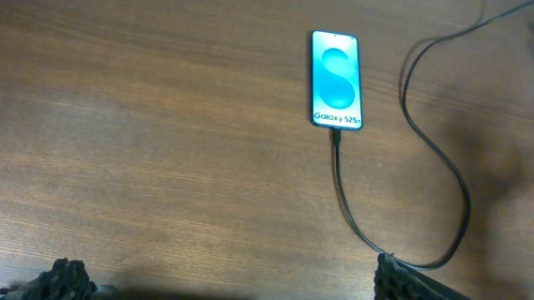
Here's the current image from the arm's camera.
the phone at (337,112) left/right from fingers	right 5.7 inches
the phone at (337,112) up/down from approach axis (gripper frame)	down 1.8 inches
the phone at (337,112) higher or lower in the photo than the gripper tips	higher
